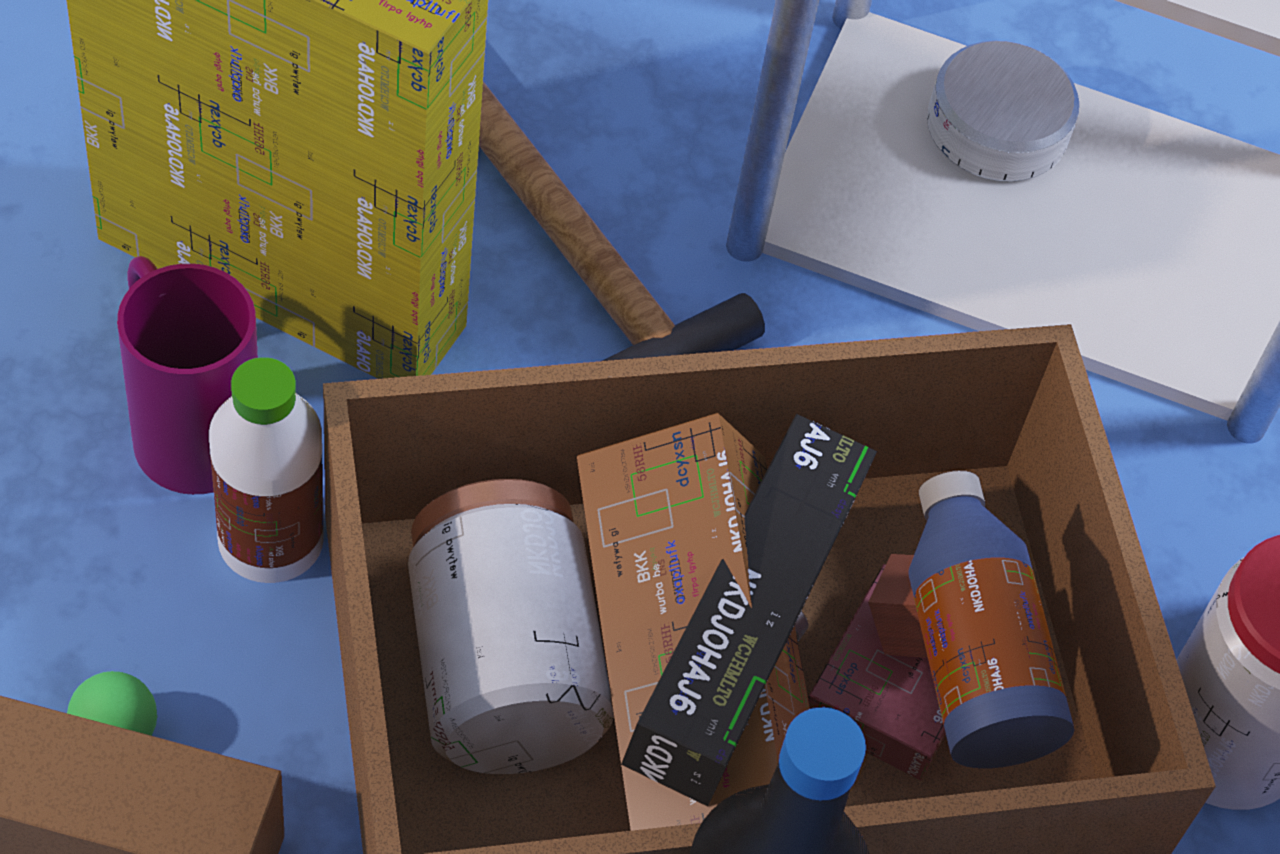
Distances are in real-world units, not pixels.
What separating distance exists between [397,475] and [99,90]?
0.818 feet

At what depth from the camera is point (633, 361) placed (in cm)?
124.8

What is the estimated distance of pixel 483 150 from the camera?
1455mm

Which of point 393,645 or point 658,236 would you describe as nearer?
point 393,645

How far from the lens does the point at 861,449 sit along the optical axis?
49.50 inches

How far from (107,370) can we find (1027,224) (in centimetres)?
52.8

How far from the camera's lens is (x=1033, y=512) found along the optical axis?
4.393ft

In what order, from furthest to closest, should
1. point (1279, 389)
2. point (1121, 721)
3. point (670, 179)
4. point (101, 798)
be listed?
point (670, 179) → point (1279, 389) → point (1121, 721) → point (101, 798)

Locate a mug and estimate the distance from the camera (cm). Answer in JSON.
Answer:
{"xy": [181, 336], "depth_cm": 131.1}

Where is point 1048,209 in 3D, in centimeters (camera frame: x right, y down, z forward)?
(23.8, -12.7, 146.9)

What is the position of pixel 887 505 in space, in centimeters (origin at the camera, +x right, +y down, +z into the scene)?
(13.3, 4.2, 135.5)

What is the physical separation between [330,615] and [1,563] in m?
0.17

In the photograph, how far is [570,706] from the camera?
1188 millimetres

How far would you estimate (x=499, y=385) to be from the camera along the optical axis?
1.23 metres

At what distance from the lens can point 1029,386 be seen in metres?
1.31

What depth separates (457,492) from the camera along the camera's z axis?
1.24 meters

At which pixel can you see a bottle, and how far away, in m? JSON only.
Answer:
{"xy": [985, 631], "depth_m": 1.163}

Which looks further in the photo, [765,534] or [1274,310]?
[1274,310]

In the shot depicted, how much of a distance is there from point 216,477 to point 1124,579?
1.454ft
